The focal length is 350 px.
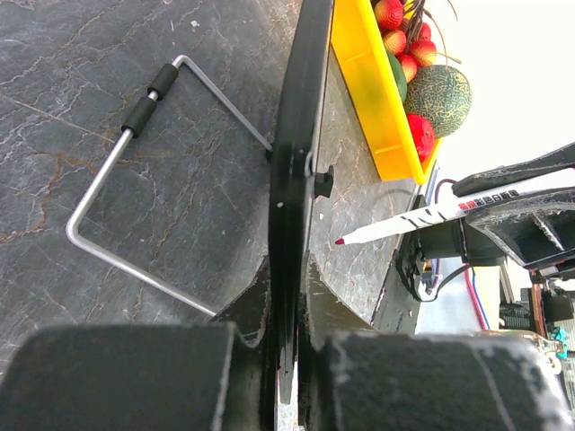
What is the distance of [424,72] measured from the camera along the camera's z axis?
0.524 meters

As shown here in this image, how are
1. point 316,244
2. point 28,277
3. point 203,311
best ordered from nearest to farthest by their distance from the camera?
1. point 28,277
2. point 203,311
3. point 316,244

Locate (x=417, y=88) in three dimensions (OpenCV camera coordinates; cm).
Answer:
(18.5, -19.1, 52.3)

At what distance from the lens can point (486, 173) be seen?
0.180m

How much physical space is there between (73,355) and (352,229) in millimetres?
395

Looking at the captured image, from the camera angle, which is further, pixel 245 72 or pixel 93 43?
pixel 245 72

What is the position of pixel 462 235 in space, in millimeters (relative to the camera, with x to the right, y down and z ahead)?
(251, 29, 521)

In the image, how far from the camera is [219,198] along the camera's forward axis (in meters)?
0.253

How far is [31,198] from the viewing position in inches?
6.31

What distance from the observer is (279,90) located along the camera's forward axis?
0.337 m

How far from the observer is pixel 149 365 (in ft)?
0.103

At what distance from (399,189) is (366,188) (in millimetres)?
133

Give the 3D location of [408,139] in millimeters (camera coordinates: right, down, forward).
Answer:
(146, -97, 446)

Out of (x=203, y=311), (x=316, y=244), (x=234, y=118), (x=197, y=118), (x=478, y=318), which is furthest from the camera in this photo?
(x=478, y=318)

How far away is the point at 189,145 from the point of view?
238 millimetres

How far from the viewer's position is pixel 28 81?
166 mm

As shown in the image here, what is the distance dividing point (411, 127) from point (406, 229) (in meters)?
0.332

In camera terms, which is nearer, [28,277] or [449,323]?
[28,277]

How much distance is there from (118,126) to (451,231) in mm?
479

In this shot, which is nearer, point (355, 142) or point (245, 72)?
point (245, 72)

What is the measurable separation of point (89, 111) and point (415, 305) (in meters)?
0.501

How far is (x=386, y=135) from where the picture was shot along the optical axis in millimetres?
463

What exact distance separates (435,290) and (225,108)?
1.592ft
